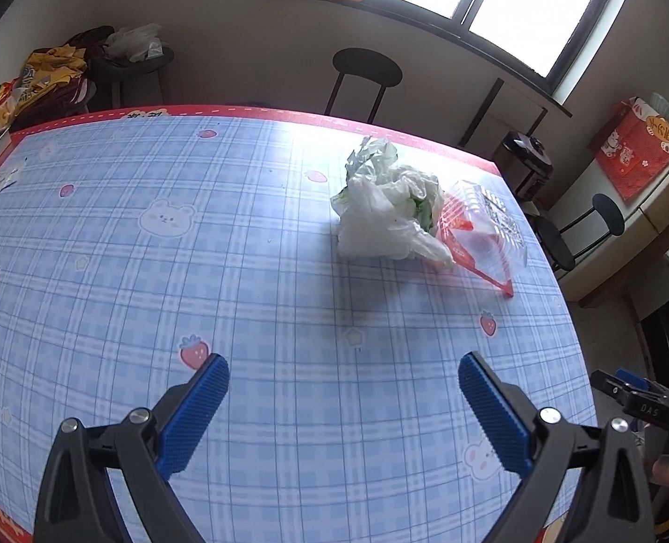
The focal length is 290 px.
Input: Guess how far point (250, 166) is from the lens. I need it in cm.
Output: About 33.7 cm.
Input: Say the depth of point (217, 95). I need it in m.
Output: About 0.972 m.
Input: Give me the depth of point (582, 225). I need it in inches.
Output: About 46.3 in.
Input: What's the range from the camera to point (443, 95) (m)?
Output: About 1.043 m.
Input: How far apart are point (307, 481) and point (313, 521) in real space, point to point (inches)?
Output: About 1.4 in.
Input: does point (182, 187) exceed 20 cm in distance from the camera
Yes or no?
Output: Yes.
